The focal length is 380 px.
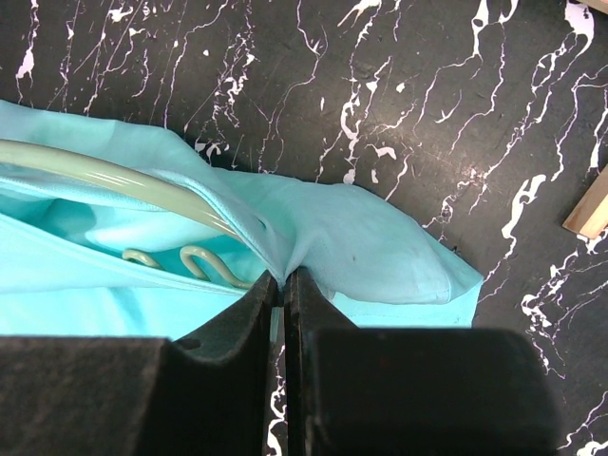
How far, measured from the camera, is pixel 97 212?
0.212 meters

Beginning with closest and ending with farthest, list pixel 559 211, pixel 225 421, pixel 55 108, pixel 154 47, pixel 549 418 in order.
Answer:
pixel 549 418, pixel 225 421, pixel 559 211, pixel 154 47, pixel 55 108

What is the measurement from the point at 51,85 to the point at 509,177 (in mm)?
389

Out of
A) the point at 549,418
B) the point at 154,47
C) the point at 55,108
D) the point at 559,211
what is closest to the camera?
the point at 549,418

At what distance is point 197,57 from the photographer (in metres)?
0.298

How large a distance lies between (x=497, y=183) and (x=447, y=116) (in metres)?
0.063

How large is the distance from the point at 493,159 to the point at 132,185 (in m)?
0.247

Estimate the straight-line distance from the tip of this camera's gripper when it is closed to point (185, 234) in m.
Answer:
0.068

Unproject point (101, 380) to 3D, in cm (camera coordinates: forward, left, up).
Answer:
(3.1, 1.7, -1.3)

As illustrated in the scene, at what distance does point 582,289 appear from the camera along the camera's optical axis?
282 mm

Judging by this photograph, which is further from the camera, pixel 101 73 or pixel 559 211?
pixel 101 73

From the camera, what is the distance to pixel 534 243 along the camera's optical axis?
11.10 inches

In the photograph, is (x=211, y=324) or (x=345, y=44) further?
(x=345, y=44)

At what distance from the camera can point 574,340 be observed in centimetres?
29.1

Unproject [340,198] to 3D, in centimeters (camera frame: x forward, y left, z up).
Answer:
(26.7, -2.6, 2.4)

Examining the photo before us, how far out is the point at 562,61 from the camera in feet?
0.834

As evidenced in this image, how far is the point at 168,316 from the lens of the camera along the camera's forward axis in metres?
0.319

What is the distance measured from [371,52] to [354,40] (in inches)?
0.62

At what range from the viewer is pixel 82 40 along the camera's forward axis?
0.313 metres

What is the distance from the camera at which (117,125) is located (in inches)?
11.87

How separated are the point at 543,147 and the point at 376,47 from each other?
141 millimetres

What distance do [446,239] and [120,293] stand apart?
274 millimetres

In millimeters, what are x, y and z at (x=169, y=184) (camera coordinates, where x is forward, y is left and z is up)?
(144, 52, 18)

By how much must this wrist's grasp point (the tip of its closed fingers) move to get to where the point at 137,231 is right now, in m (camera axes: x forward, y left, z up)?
(0.048, 0.081, 0.017)

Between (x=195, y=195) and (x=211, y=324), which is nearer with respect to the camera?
(x=211, y=324)

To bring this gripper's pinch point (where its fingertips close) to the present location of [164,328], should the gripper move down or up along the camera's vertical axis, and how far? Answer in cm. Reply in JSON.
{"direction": "down", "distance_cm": 6.7}

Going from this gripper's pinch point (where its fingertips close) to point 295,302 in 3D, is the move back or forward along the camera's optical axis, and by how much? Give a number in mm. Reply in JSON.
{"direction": "back", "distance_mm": 47}
